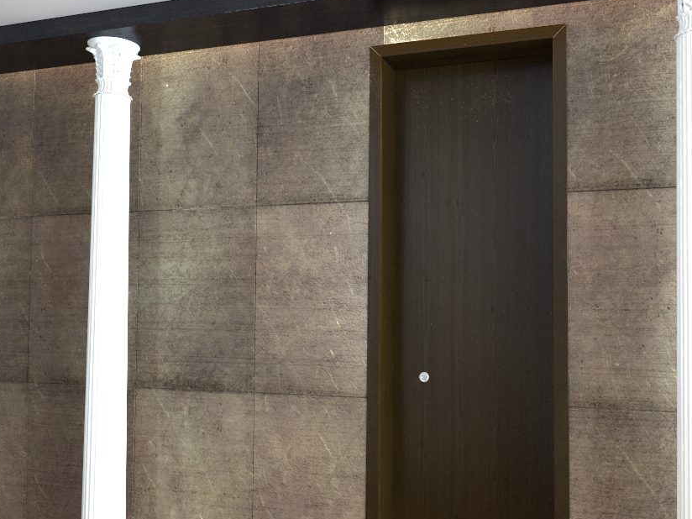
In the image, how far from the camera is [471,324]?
383 cm

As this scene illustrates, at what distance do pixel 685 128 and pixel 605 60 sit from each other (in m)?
0.60

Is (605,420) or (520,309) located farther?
(520,309)

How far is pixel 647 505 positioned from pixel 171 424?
250 centimetres

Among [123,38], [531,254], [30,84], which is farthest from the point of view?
[30,84]

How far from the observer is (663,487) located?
3.22m

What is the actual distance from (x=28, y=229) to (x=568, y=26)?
3306mm

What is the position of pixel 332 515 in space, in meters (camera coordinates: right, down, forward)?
(-0.07, 1.31, 3.78)

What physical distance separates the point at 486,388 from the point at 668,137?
149 centimetres

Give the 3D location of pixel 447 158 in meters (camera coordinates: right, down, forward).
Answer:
(0.54, -0.53, 3.94)

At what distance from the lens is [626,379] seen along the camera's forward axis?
3314 mm

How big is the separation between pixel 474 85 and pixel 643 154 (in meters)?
0.98

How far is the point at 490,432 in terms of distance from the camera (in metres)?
3.75

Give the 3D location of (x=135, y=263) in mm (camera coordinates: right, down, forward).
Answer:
(-1202, 23, 4320)

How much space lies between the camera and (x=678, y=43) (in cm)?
310

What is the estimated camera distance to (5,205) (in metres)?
4.69

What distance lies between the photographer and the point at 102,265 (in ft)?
13.2

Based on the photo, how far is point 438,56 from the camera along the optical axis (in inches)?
151

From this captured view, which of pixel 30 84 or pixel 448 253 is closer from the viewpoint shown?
pixel 448 253

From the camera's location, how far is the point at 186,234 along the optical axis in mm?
4210

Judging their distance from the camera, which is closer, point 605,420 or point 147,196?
point 605,420

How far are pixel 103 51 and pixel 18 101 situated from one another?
95 cm

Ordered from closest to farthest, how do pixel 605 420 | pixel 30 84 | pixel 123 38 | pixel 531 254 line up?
pixel 605 420
pixel 531 254
pixel 123 38
pixel 30 84
